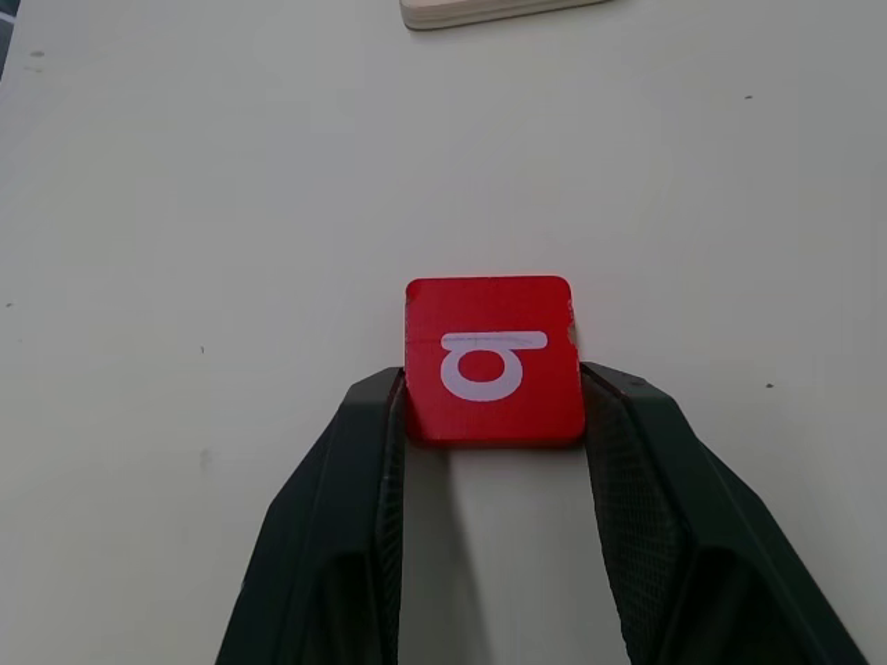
> please estimate depth for the red block near (494, 380)
9.6 centimeters.
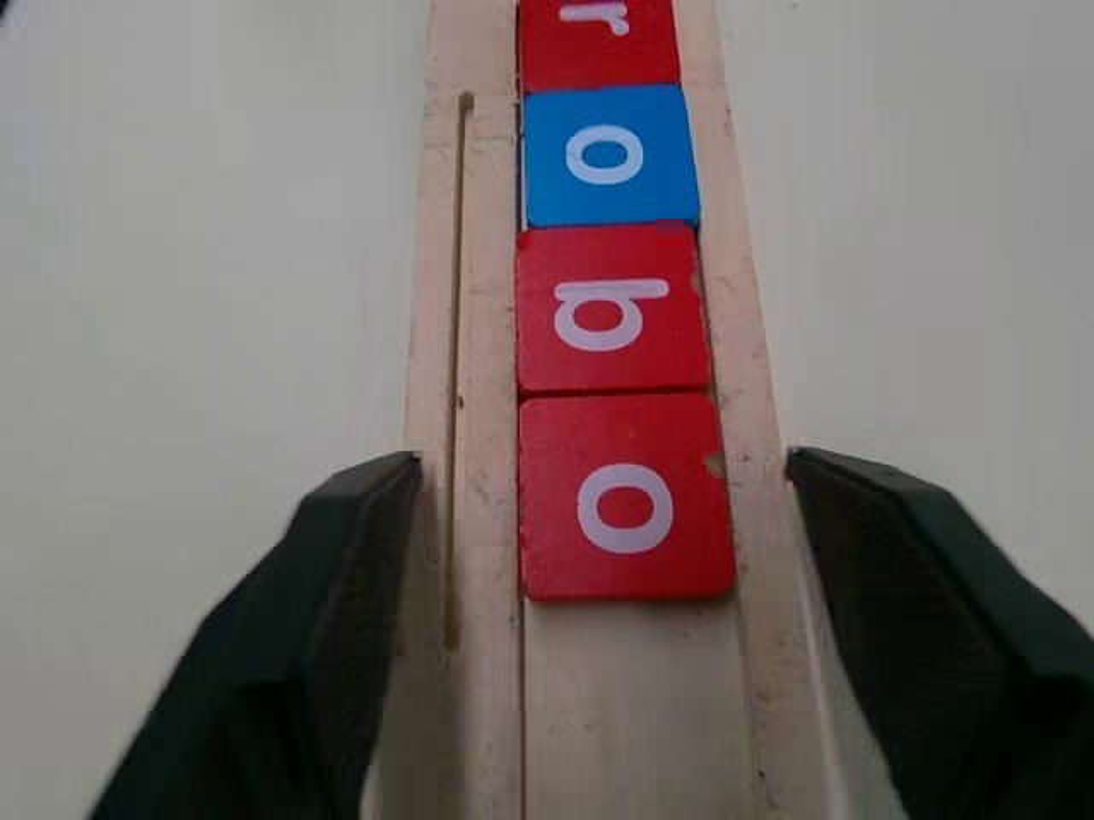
> please estimate depth for the red block near (624, 504)
9.3 centimeters.
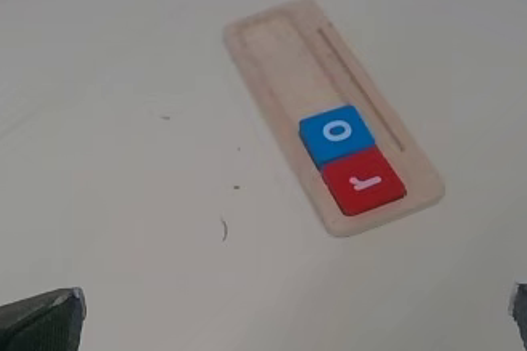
> please estimate depth for the blue block near (337, 133)
31.3 centimeters.
